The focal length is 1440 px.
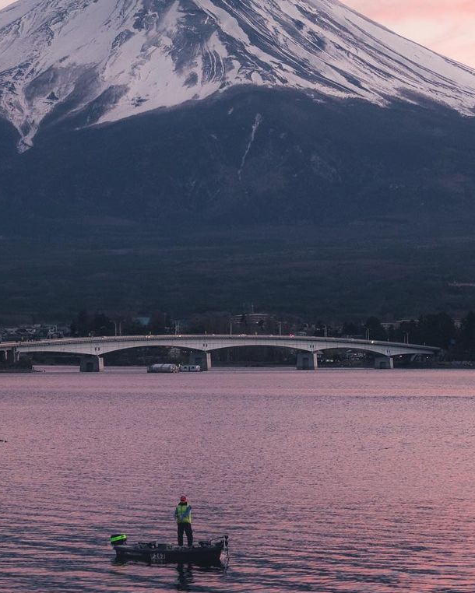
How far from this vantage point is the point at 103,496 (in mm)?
57937

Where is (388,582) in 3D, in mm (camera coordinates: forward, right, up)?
(37755, 3964, -7497)

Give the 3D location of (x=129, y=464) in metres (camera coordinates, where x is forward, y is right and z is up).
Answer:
(72.54, -5.45, -8.54)

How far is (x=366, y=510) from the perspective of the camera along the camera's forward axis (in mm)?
54182

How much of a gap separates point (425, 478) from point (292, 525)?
1907 cm

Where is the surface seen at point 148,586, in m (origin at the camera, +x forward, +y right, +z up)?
(37.48, -2.33, -7.60)

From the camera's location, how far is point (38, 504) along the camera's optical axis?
54.9 meters

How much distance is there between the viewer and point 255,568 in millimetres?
40337

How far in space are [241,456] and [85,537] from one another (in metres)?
34.6

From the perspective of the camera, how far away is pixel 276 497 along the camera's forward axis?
5872 cm

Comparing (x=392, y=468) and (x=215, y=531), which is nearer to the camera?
(x=215, y=531)

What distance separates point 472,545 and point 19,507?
59.3ft

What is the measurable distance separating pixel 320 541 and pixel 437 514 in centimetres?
864

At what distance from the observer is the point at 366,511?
53.9 meters

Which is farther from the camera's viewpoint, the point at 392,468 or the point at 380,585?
the point at 392,468

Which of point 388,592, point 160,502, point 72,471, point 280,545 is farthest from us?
point 72,471

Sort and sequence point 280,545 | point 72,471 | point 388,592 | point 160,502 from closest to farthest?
point 388,592, point 280,545, point 160,502, point 72,471

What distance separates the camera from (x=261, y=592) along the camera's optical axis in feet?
120

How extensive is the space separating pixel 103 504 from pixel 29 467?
57.2ft

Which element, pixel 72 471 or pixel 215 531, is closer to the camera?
pixel 215 531

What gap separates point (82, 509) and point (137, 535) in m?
7.43

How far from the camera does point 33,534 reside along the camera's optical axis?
1828 inches

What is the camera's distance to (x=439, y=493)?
6052 centimetres
